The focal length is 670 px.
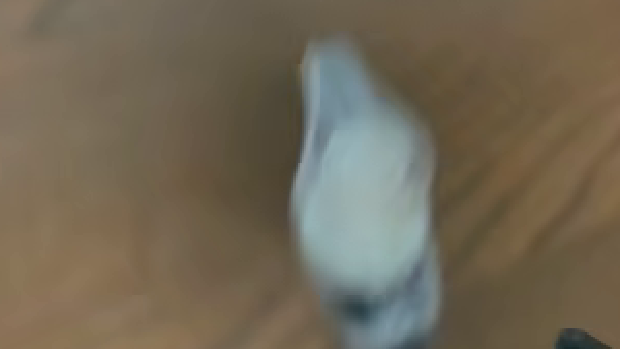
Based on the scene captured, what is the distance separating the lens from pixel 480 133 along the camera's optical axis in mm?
369

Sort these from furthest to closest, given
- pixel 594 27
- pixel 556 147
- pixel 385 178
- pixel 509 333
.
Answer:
pixel 594 27
pixel 556 147
pixel 509 333
pixel 385 178

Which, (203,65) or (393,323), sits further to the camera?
(203,65)

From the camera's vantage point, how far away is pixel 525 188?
354mm

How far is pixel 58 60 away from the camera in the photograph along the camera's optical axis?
41.0 centimetres

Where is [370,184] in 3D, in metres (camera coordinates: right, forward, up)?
(0.017, 0.191, -0.003)

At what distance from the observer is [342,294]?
0.762 ft

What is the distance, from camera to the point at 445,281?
337 millimetres

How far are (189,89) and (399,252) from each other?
21.9cm

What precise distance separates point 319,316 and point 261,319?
0.03 m

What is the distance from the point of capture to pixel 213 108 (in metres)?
0.39

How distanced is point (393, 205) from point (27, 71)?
302 millimetres

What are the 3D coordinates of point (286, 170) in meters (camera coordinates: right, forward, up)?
(-0.014, 0.367, 0.003)

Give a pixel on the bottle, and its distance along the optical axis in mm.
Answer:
(364, 221), 200 mm

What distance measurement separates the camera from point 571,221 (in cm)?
34.6

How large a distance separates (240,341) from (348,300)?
0.378 ft

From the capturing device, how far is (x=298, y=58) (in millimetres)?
397

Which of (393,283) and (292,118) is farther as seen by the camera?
(292,118)
